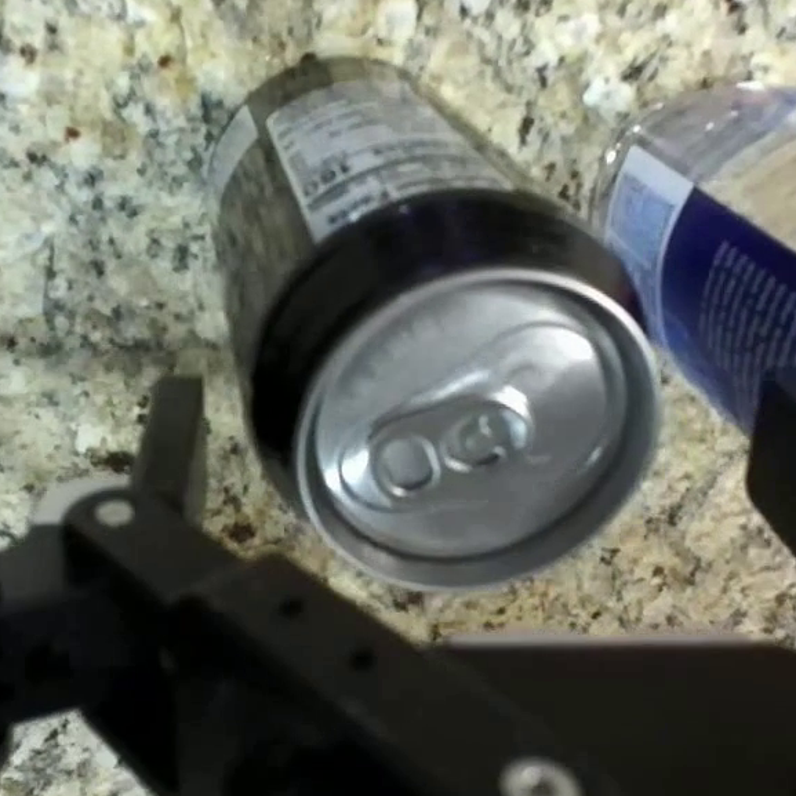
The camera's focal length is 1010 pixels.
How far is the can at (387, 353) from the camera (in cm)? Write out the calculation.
Actual span: about 5.7 cm
Edge pixels: (273, 484), (533, 189)
Span in the image = sqrt((533 - 273)^2 + (484 - 189)^2) = 393 px
Distance from the camera = focal length * actual span / span in the image = 1010 * 5.7 / 393 = 14.6 cm
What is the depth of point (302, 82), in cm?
22.1
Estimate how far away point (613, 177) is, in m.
0.25
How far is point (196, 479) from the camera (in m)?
0.13
